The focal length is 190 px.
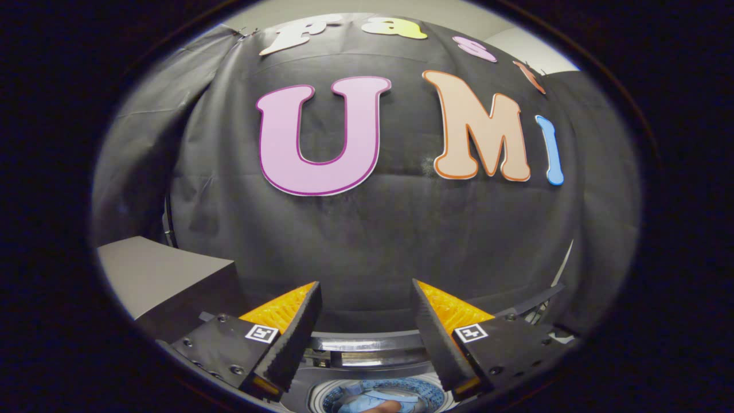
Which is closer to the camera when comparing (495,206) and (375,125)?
(375,125)

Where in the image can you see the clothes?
(373,400)

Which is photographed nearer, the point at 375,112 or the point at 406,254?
the point at 375,112

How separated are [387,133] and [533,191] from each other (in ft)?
1.399

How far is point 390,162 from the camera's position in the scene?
34.4 centimetres

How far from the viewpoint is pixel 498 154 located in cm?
34.0

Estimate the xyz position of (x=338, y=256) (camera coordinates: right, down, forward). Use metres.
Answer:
(-0.071, 0.102, 0.378)

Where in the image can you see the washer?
(367, 344)

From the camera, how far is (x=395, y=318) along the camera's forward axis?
1.290 ft

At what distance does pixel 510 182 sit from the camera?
36.0 cm

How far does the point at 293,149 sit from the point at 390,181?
212 mm

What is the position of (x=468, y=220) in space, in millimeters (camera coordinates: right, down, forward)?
(207, 16, 368)

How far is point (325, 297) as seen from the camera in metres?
0.384

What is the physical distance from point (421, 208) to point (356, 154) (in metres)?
0.174

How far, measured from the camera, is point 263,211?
363mm

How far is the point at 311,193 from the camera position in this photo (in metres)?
0.358

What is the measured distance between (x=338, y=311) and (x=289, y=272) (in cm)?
15.8

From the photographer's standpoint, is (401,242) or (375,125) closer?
(375,125)

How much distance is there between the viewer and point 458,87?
30.1 cm
